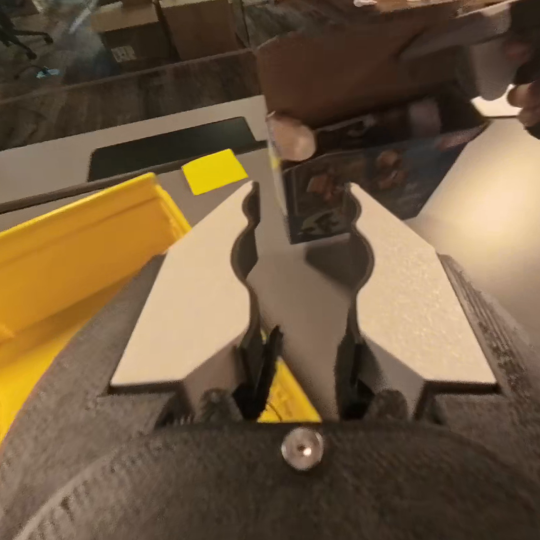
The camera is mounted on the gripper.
point <345, 236> further from lens than point <39, 18>
Return a boolean.
Answer:
false
Point <419, 294> and point <254, 16>: which is further from the camera?
Answer:
point <254, 16>
is the camera less than 40 cm away from point <430, 72>
Return a boolean.
Answer:
true
What's the depth to point <447, 196> in cm?
Answer:
38.8 cm or so.
